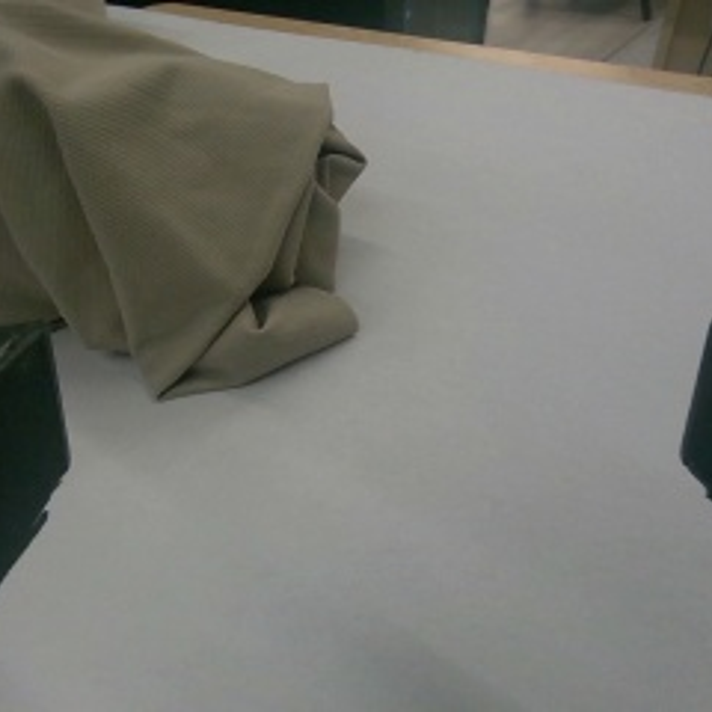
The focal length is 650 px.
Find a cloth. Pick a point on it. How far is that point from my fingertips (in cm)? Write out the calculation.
Where the fingertips would meet: pixel (379, 393), depth ≈ 11.2 cm
Cloth: pixel (99, 185), depth ≈ 17.6 cm
Ahead = object depth - fingertip depth = 17.6 - 11.2 = 6.4 cm
Right of the fingertips ≈ -7.1 cm
Down from the fingertips ≈ -5.3 cm
Straight-line distance = √(ahead² + right² + down²) = √(6.4² + (-7.1)² + (-5.3)²) = 10.9 cm
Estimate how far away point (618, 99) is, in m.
0.385
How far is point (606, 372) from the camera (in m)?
0.206
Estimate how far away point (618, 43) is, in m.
2.731
